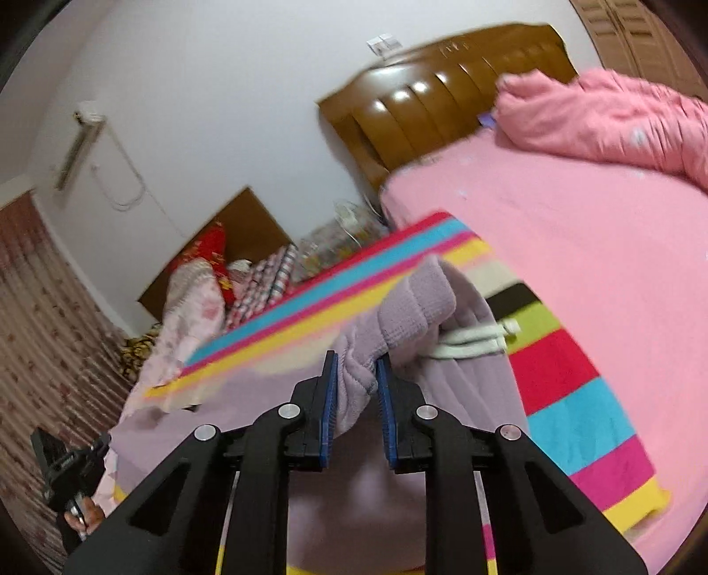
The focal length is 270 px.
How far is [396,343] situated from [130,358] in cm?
239.6

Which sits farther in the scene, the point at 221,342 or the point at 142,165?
the point at 142,165

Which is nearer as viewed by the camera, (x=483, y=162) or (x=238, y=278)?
(x=483, y=162)

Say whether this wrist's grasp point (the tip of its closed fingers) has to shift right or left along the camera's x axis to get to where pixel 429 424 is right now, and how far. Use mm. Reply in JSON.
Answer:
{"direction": "right", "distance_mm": 20}

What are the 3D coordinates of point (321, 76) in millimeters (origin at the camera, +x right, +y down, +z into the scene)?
(-187, -1195, 1145)

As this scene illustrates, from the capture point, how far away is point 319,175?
1474 millimetres

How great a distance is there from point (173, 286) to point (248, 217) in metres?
0.649

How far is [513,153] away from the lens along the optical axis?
29.35 inches

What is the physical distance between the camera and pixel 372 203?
1.534 metres

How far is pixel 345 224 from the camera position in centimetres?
135.7

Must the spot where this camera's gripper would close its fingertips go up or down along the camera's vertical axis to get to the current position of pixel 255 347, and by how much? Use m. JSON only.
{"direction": "down", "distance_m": 0.071}

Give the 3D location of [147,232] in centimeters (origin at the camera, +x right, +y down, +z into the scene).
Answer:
(-152.0, -44.6, 154.2)

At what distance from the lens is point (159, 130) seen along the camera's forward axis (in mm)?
1182

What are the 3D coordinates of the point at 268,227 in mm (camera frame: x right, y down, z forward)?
(-536, -409, 1604)

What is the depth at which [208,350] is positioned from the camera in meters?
0.660

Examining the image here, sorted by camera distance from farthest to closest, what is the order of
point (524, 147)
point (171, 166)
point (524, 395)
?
point (171, 166)
point (524, 147)
point (524, 395)

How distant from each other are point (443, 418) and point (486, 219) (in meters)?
0.591

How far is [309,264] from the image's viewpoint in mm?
1331

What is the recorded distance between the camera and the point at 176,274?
144.0cm

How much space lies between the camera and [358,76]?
1111 millimetres

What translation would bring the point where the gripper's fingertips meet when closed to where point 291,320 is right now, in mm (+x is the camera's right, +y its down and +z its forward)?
(-123, 16, 385)

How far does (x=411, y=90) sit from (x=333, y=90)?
427mm

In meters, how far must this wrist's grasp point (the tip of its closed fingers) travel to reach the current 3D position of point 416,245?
0.376

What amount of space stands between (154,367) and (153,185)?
118.8 cm

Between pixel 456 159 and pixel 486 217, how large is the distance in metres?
0.570

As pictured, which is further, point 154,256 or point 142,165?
point 154,256

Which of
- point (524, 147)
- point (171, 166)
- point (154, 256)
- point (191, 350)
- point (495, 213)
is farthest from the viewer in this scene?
point (154, 256)
